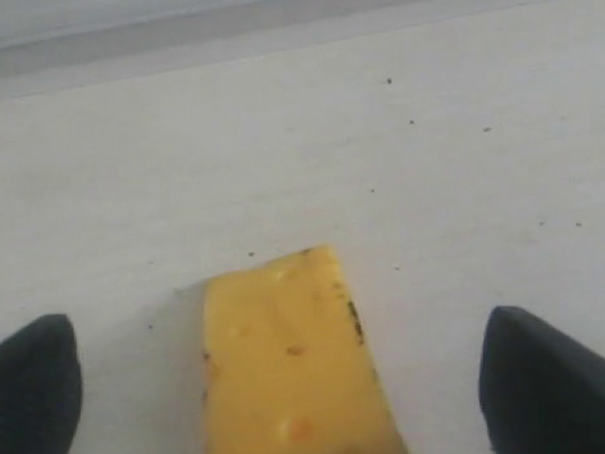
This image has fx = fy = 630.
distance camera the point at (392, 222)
Approx. 6.4 inches
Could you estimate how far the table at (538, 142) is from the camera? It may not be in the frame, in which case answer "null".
Approx. 6.7 inches
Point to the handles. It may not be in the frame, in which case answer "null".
null
